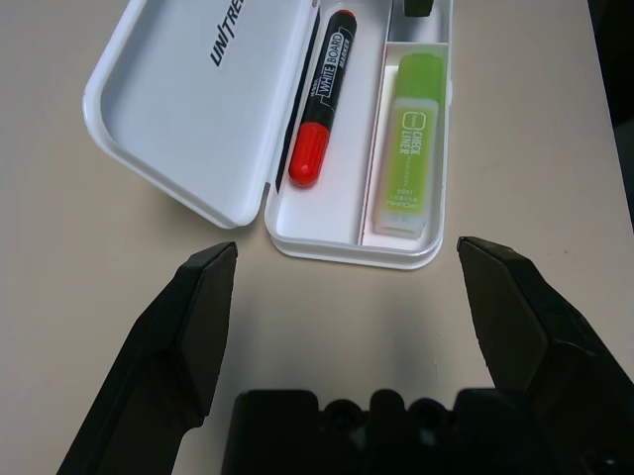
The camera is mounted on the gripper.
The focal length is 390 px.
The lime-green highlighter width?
roughly 1 inch
